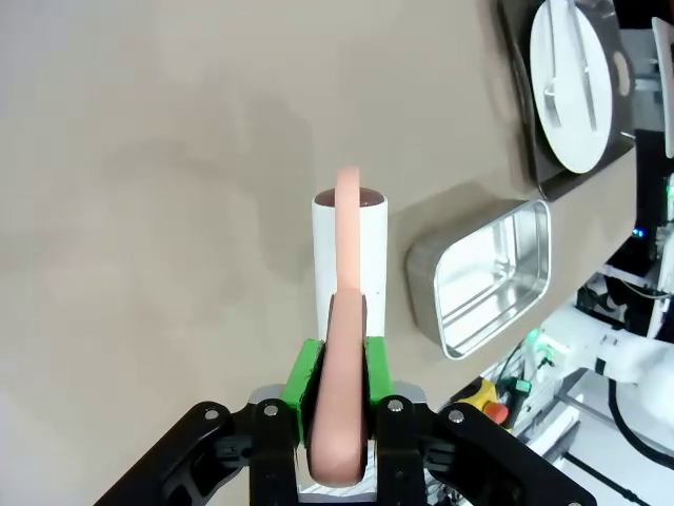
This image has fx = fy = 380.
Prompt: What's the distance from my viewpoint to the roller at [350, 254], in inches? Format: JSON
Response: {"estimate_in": 7.2}

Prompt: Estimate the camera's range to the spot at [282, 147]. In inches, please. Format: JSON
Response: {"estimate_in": 11.3}

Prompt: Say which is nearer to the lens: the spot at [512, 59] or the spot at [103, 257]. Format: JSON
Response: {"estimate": "spot at [103, 257]"}

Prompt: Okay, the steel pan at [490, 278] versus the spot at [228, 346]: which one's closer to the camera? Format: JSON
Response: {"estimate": "spot at [228, 346]"}

